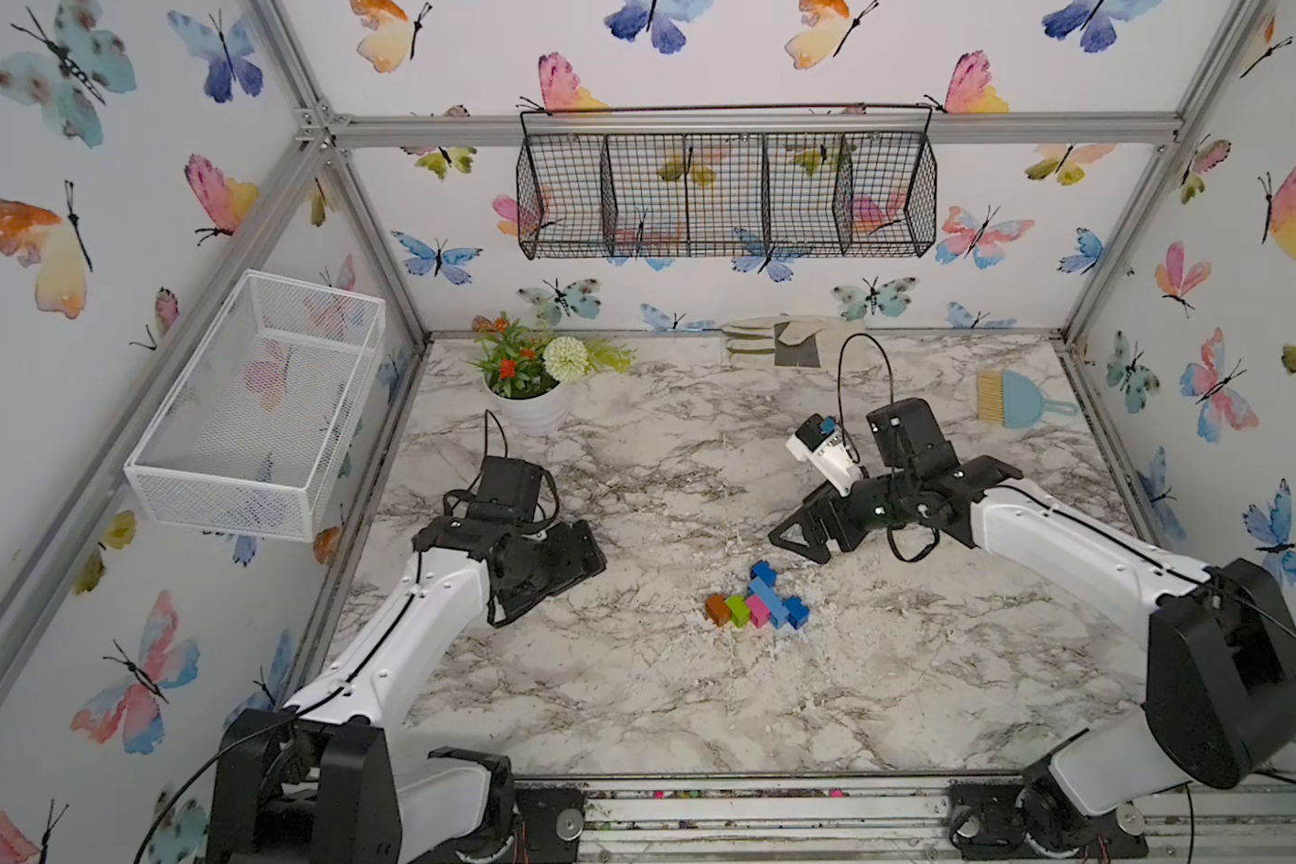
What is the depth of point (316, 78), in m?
0.916
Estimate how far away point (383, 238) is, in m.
1.104
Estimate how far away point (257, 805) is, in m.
0.405
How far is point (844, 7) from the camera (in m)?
0.859
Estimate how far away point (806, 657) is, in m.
0.876
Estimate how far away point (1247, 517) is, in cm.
87.3
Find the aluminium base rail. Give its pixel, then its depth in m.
(780, 828), 0.764 m
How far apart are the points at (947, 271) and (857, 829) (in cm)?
84.2
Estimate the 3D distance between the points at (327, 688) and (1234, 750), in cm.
58.0
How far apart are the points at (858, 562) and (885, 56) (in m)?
0.680
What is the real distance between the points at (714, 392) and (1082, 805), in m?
0.730
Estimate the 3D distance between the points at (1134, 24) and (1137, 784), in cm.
86.4
